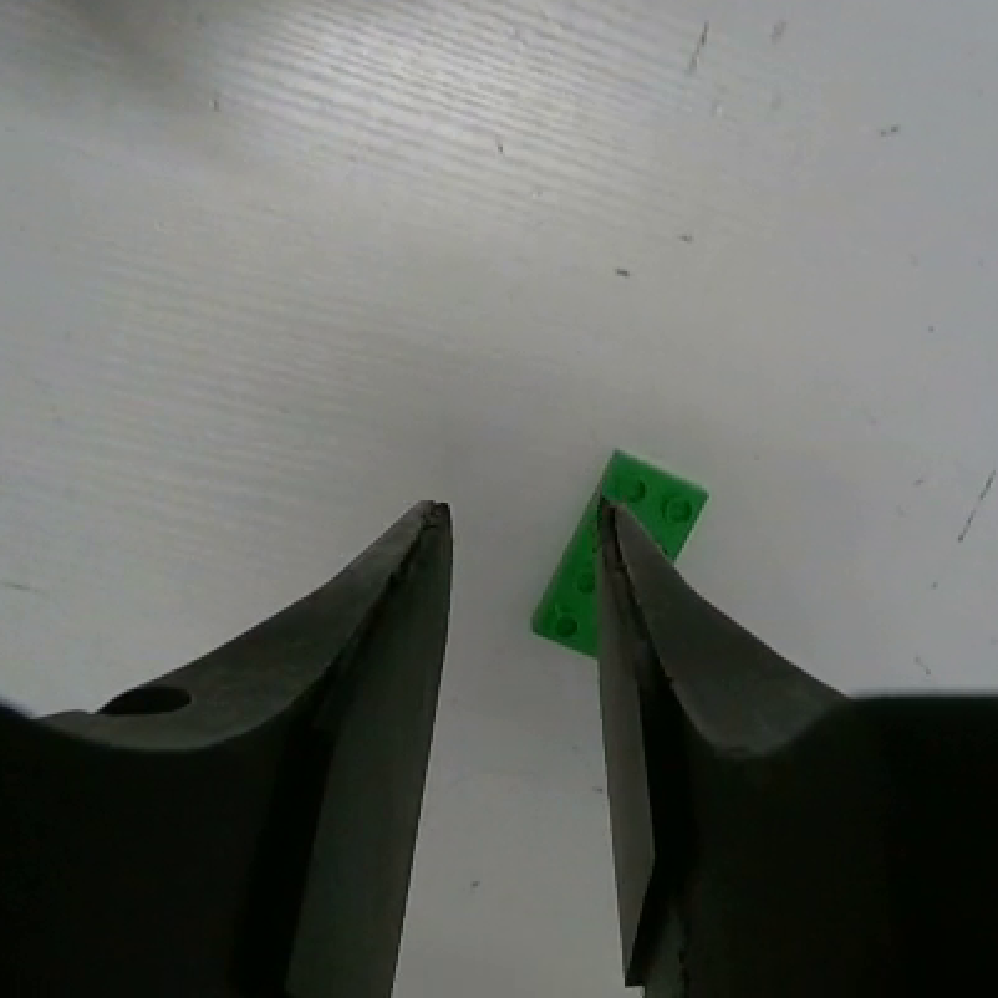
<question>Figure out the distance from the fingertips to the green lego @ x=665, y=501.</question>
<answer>About 6.3 inches</answer>
